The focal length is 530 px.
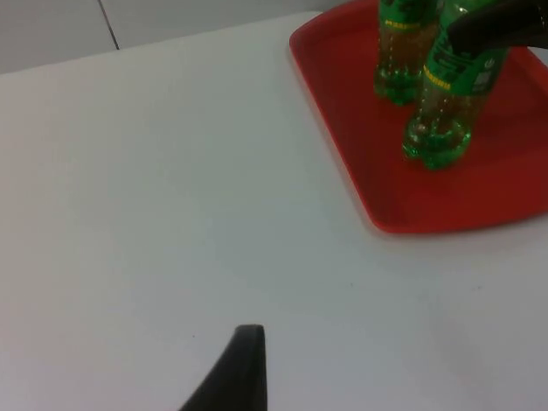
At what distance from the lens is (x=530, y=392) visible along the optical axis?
0.388 m

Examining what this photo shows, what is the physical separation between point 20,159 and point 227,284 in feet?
0.997

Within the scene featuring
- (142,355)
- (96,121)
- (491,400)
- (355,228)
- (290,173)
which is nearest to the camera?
(491,400)

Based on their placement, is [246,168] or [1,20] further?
[1,20]

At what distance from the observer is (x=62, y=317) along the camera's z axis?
0.470 meters

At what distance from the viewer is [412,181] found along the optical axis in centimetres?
52.8

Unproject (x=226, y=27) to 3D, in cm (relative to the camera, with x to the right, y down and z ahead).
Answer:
(-6.4, -24.3, 74.1)

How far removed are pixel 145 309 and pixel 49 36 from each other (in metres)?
0.418

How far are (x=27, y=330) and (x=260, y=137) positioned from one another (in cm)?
29.8

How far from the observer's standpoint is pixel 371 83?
2.078ft

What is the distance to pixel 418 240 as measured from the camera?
48.4cm

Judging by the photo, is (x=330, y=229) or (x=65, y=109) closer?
(x=330, y=229)

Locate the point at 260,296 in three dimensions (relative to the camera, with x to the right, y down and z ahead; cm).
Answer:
(-1.2, 7.9, 46.3)

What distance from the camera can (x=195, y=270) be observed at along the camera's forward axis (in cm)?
48.8

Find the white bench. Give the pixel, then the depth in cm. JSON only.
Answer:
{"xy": [170, 188], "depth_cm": 55.7}

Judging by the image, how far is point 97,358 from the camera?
17.40 inches

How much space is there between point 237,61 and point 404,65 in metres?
0.227

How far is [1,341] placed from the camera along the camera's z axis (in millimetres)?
461
